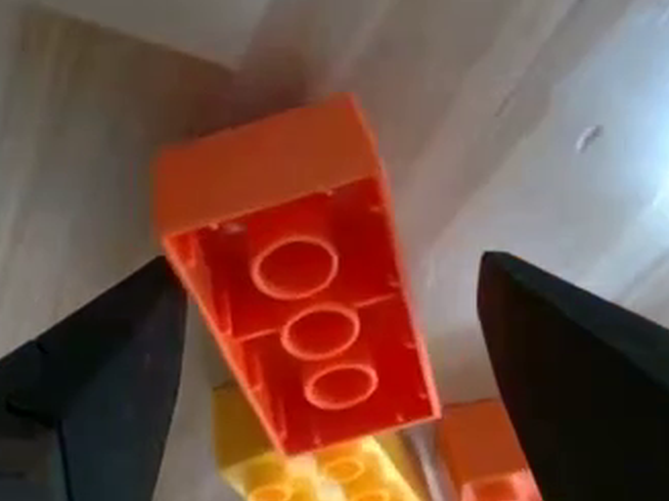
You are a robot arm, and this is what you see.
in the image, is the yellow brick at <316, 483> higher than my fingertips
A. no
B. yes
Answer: A
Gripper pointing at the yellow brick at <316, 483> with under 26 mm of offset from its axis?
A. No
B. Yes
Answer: A
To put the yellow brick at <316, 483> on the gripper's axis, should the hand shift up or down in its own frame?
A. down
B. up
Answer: A
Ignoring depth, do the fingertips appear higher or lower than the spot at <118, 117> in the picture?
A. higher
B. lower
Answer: B
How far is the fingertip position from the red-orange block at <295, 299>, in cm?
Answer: 1.4 cm
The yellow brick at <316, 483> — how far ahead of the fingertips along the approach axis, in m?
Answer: 0.014 m
